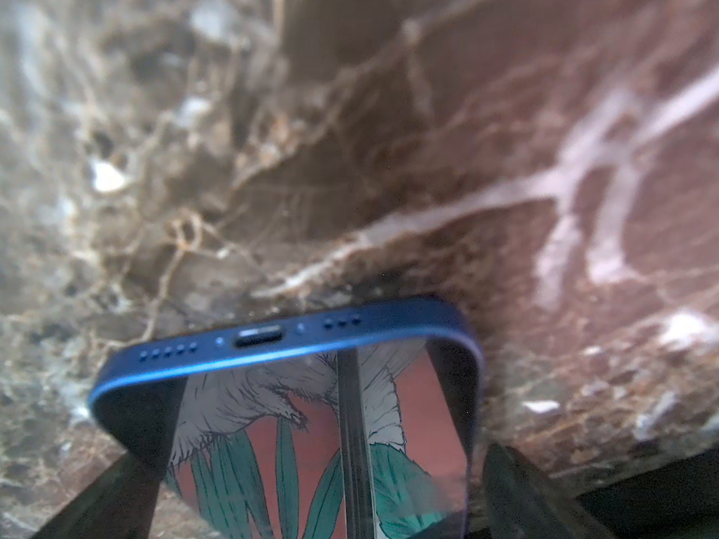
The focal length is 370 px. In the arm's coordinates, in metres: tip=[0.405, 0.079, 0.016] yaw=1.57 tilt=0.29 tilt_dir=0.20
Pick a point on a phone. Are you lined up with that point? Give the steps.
Phone: at (304, 425)
Spot straight below the gripper: (318, 458)
Offset right in the picture ≈ -0.003 m
Offset up in the picture ≈ 0.021 m
Picture right, in the arm's axes = (cos(yaw), sin(yaw)) = (cos(1.57), sin(1.57)) = (0.001, 1.000)
Picture up, in the arm's axes = (-sin(yaw), cos(yaw)) = (-1.000, 0.001)
Move = offset right × picture right + offset up × picture up = -0.003 × (0.001, 1.000) + 0.021 × (-1.000, 0.001) = (-0.021, -0.003) m
New position = tip + move = (0.405, 0.079) + (-0.021, -0.003) = (0.384, 0.076) m
Length of the move = √((-0.021)² + (-0.003)²) = 0.021 m
Lined up (within 0.02 m)? 0.021 ≥ 0.02, so no
